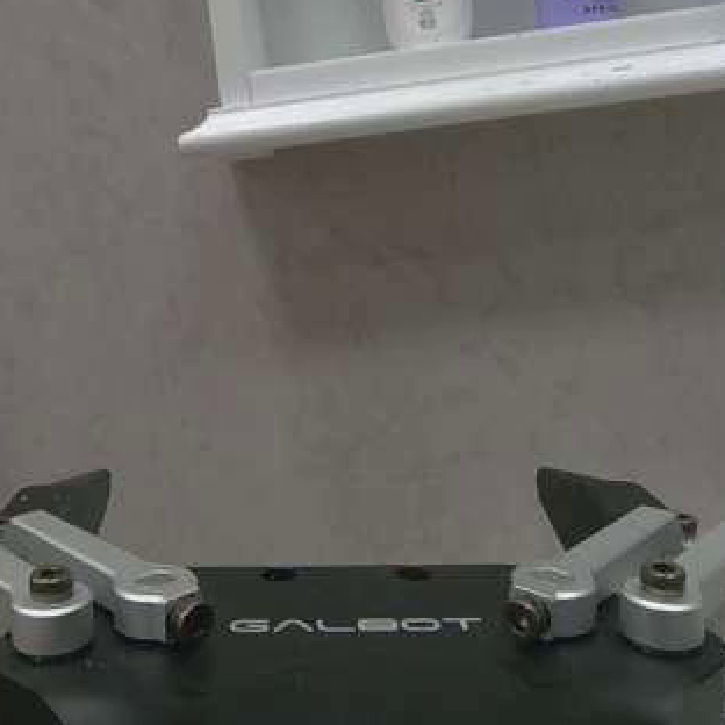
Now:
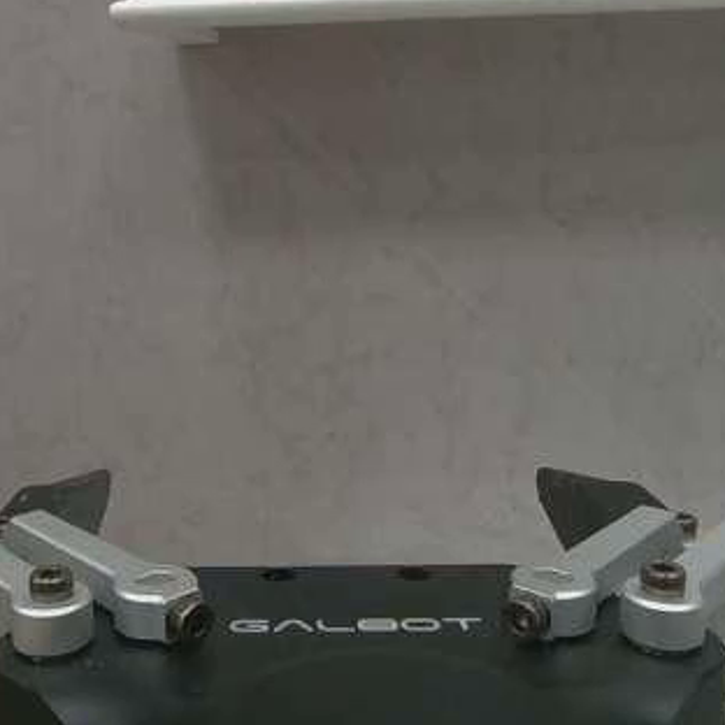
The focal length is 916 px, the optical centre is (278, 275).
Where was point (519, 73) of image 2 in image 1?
[580, 158]
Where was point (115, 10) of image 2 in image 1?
[183, 141]
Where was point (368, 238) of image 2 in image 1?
[443, 336]
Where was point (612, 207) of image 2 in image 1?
[690, 283]
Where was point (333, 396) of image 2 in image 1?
[422, 501]
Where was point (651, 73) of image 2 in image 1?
[714, 145]
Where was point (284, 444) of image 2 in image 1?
[376, 556]
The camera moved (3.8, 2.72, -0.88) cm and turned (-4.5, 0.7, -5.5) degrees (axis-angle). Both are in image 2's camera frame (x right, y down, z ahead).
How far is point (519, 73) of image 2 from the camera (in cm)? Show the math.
In image 1: (580, 158)
Lens distortion: small
Corrected for the turn = (580, 158) rotated by (4.5, -0.7, 5.5) degrees = (585, 114)
Parallax in x = 585 - 519 = 66 px
Pixels from centre = 585 - 278 = 307 px
Depth = (focal length * move right - pixels from centre * move ahead) / parallax = (916 * 3.8 - 307 * (-0.88)) / 66 = (3480.8 - (-270.16)) / 66 = 3750.96 / 66 = 56.8 cm
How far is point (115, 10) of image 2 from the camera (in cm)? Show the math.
In image 1: (183, 141)
Lens distortion: small
Corrected for the turn = (183, 141) rotated by (4.5, -0.7, 5.5) degrees = (187, 57)
Parallax in x = 187 - 115 = 72 px
Pixels from centre = 187 - 278 = -91 px
Depth = (focal length * move right - pixels from centre * move ahead) / parallax = (916 * 3.8 - (-91) * (-0.88)) / 72 = (3480.8 - 80.08) / 72 = 3400.72 / 72 = 47.2 cm
